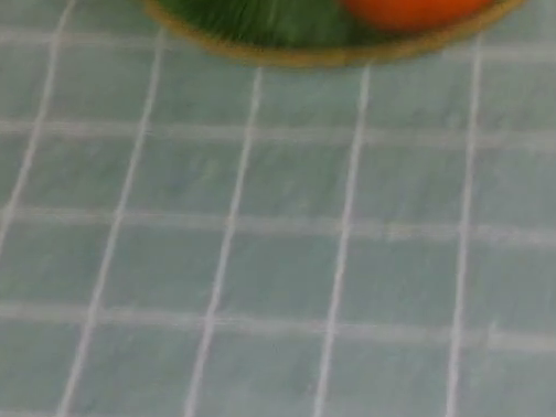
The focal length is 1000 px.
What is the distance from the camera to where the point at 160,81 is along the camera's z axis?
452 mm

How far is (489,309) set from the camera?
0.377 metres

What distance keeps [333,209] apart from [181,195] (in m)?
0.065

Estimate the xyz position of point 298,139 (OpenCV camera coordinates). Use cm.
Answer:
(0.9, -3.0, 42.7)

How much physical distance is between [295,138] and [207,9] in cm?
7.9

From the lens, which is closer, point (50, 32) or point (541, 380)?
point (541, 380)

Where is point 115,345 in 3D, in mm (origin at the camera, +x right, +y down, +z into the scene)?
(-63, 53, 398)

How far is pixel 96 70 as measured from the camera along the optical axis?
461 millimetres

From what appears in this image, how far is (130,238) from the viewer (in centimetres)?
42.0

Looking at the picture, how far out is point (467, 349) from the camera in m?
0.372

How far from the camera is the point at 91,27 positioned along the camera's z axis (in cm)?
47.1

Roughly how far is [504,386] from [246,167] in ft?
0.461

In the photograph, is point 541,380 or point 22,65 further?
point 22,65

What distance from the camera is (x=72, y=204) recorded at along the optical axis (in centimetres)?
43.2

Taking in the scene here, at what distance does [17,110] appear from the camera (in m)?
0.459

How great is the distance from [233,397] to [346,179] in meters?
0.100

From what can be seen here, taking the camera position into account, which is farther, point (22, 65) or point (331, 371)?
point (22, 65)

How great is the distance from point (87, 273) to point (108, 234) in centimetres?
1.8

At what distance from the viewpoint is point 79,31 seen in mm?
471

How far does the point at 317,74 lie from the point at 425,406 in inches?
6.11

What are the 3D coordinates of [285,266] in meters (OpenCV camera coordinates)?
(0.003, 0.023, 0.401)
